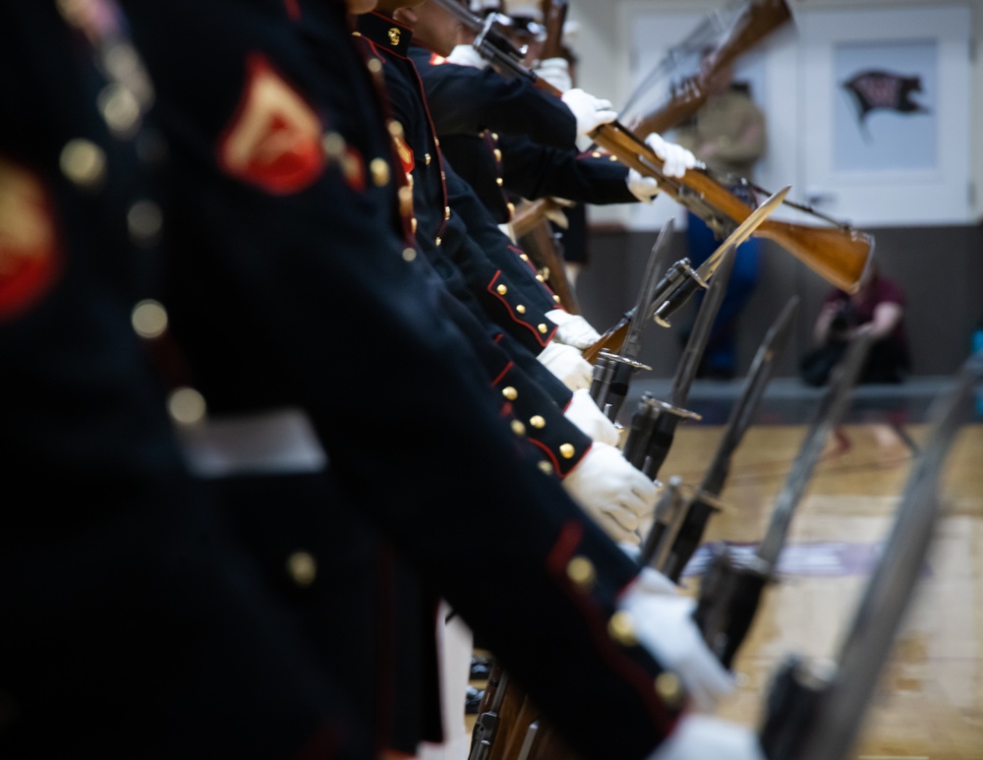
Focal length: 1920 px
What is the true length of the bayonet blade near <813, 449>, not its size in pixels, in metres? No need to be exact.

0.27 m

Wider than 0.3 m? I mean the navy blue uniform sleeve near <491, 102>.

no

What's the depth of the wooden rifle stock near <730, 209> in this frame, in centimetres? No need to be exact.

449 cm

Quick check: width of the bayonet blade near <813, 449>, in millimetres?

22 mm

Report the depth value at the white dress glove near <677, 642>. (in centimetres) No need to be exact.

199 cm

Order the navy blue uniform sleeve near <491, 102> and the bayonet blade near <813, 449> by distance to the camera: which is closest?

the bayonet blade

